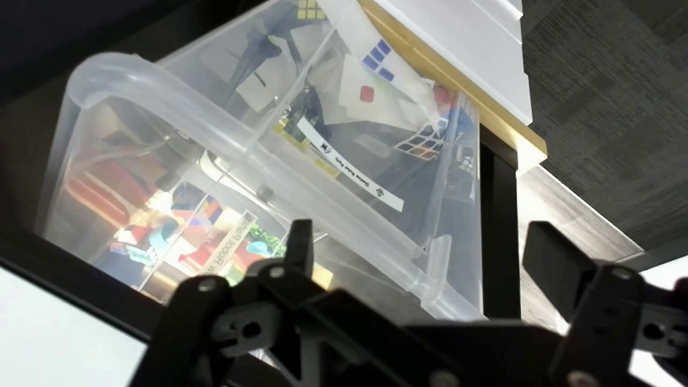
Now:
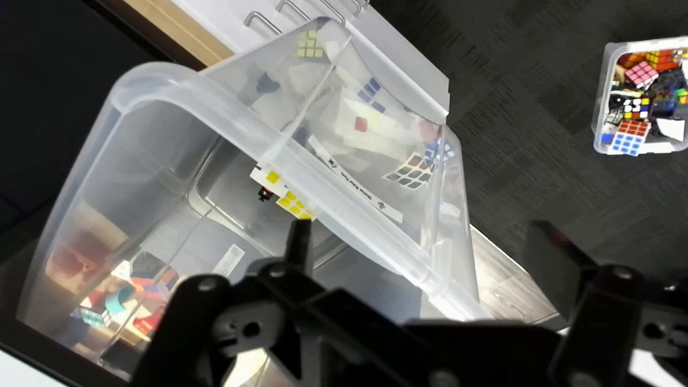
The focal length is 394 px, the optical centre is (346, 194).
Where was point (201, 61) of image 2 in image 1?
out of view
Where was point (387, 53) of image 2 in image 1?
out of view
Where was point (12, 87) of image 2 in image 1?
out of view
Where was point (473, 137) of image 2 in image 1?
[541, 56]
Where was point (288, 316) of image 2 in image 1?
on the gripper
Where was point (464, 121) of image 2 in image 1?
[532, 36]
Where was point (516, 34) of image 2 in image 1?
out of view
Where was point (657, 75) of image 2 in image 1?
out of view
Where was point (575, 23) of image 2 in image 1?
out of view
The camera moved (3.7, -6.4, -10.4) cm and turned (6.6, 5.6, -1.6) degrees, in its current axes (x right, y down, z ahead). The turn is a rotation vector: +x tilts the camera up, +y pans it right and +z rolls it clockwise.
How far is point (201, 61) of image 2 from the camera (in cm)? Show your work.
Match in image 1: out of view, so can't triangulate
Estimated depth ≈ 54.8 cm
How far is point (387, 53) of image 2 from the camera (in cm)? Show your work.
Match in image 1: out of view, so can't triangulate
Estimated depth ≈ 102.5 cm
